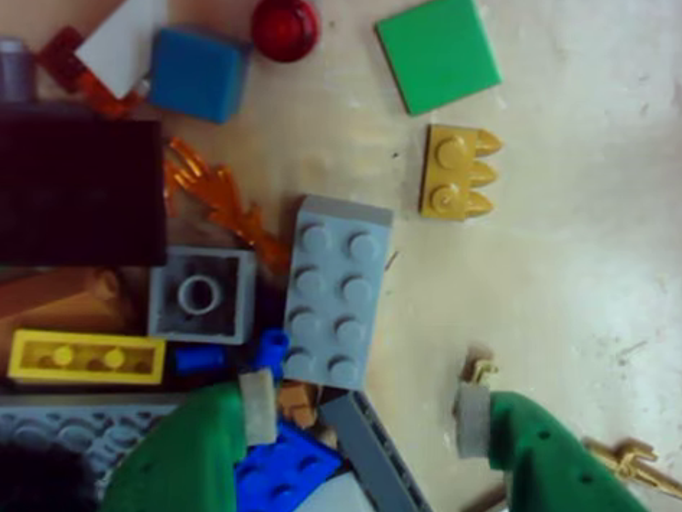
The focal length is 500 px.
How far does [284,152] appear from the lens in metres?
0.151

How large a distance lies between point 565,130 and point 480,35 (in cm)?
3.6

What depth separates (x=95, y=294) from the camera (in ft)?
0.441

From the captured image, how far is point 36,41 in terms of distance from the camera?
0.472 ft

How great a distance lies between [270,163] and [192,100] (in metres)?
0.028

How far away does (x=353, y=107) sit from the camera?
14.6 cm

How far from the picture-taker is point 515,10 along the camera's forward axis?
136mm

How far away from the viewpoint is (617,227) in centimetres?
14.6

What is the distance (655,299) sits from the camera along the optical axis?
14.9cm

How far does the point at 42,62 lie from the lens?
0.140 m

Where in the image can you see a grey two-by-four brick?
[341,289]

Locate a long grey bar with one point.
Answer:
[391, 482]

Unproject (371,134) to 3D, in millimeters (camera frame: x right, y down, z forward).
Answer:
(9, -35, 147)

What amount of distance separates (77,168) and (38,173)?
0.033 ft

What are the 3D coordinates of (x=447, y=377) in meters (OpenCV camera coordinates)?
(0.036, 0.040, 0.163)

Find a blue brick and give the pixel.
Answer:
(274,482)

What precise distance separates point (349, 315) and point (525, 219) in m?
0.061
